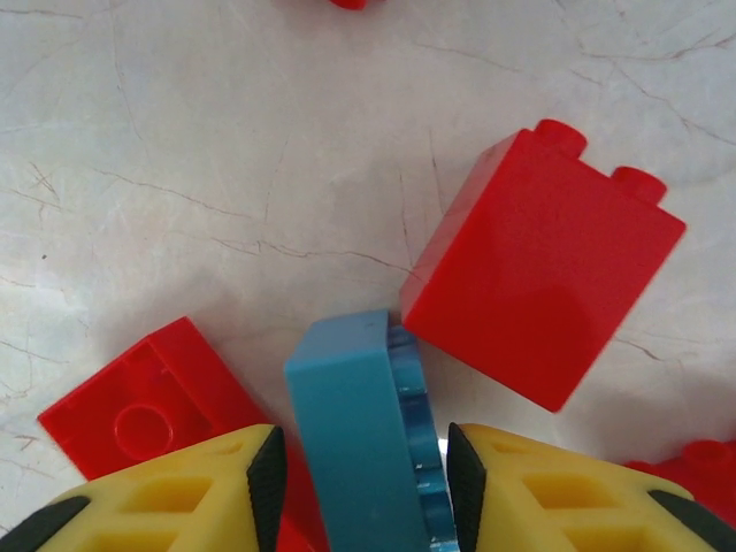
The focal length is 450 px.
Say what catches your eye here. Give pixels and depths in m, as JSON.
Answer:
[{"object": "light blue brick", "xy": [357, 438], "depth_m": 0.080}]

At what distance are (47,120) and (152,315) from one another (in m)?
0.053

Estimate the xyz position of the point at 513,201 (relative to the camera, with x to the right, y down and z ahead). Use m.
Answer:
(0.025, -0.012, 0.073)

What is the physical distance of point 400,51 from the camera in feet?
0.326

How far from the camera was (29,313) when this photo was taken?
0.115 m

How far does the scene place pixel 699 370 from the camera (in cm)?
10.6

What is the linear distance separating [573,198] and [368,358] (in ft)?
0.140

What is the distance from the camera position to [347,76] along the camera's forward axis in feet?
0.331

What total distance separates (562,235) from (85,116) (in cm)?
10.8

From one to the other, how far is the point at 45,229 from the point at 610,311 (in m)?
0.127

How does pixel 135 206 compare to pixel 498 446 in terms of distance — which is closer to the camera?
pixel 498 446

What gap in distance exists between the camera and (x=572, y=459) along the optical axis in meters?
0.071

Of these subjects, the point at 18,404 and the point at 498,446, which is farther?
the point at 18,404

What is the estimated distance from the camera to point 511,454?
7.3cm

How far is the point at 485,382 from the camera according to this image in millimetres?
110

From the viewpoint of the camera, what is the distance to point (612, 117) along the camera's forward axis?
9.9 cm

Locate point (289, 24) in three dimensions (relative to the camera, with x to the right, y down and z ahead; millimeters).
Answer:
(-16, -56, 100)

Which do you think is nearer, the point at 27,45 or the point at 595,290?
the point at 595,290
